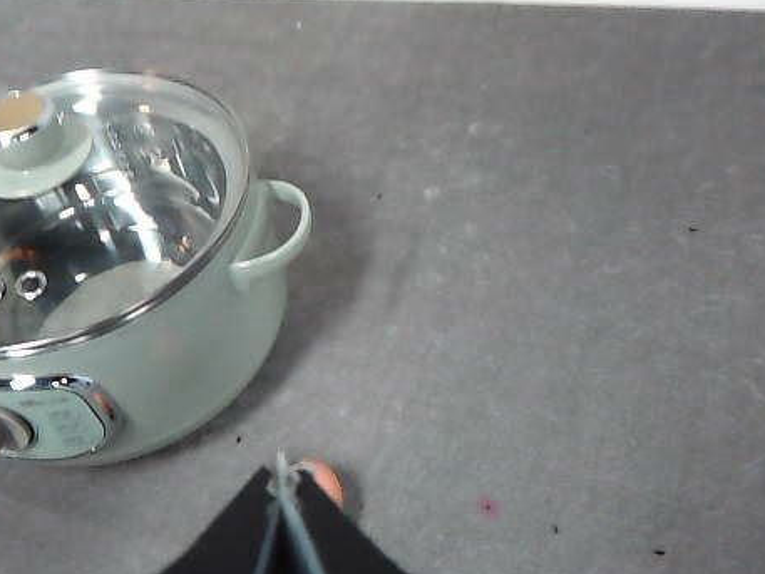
* **fingertip plane to the pot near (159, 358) (millimeters):** 262
* **L/R of the pot w.r.t. gripper:** left
